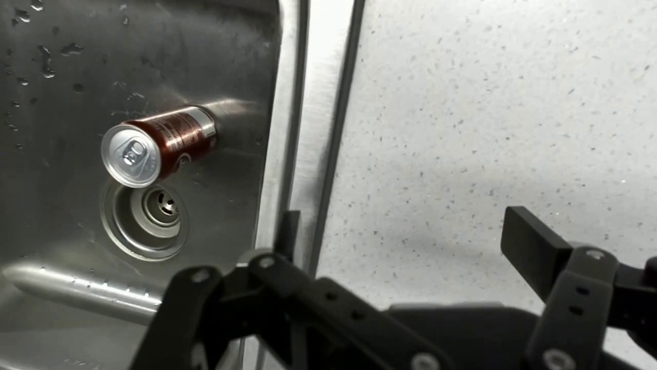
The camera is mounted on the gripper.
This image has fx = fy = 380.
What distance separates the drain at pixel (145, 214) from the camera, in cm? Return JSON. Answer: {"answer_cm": 47.1}
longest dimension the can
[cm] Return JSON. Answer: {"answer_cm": 11.1}
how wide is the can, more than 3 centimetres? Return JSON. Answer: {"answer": true}
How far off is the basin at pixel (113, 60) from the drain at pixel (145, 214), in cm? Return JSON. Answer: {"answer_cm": 18.4}
